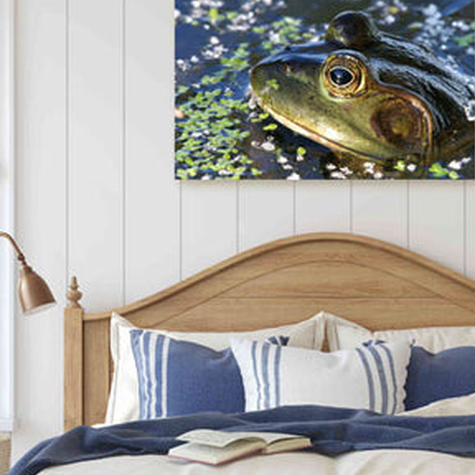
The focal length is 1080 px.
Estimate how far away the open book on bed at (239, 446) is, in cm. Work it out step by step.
Endpoints: (171, 447), (308, 447)
True span ~ 35.0 cm
Apparent span = 308 - 171 = 137 px
Distance = focal length * true span / apparent span = 1080 * 35.0 / 137 = 275.9 cm
